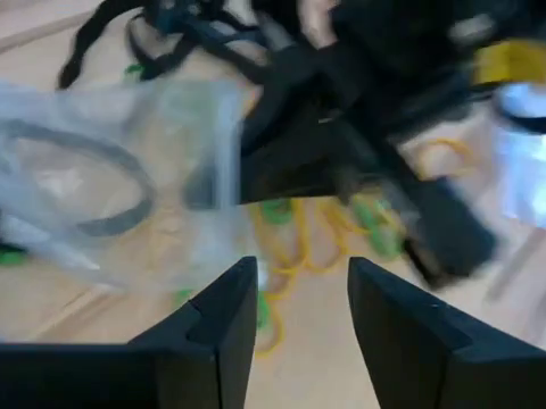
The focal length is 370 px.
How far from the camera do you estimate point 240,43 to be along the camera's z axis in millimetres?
330

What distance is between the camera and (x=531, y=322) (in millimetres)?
259

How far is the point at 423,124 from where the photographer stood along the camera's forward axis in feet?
0.531

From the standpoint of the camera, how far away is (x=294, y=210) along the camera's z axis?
0.261 meters

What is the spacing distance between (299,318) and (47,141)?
200 mm

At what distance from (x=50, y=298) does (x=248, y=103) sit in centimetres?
20.0

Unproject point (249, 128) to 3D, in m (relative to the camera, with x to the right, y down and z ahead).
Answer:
(-0.011, -0.035, 0.171)

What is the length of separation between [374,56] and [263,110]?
0.052 m

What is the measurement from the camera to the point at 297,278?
0.776 feet

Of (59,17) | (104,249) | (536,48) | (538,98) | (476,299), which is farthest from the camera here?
(538,98)

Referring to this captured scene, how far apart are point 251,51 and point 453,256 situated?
0.269m

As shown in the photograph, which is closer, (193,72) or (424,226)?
(424,226)

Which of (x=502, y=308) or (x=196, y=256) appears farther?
(x=502, y=308)

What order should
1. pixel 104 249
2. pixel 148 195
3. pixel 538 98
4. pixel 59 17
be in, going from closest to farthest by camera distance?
1. pixel 104 249
2. pixel 148 195
3. pixel 59 17
4. pixel 538 98

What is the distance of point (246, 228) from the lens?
24.6 cm

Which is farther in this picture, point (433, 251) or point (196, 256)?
point (196, 256)

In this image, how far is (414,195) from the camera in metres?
0.134

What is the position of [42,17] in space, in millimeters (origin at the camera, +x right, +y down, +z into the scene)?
(-195, -159, 303)

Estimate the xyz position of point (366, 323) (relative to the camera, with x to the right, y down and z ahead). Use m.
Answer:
(0.022, 0.028, 0.088)

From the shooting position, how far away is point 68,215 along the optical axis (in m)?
0.221

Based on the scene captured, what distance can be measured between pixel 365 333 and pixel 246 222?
6.51 inches

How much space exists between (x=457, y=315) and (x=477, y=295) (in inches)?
8.83

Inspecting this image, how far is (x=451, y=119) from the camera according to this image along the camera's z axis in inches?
6.64
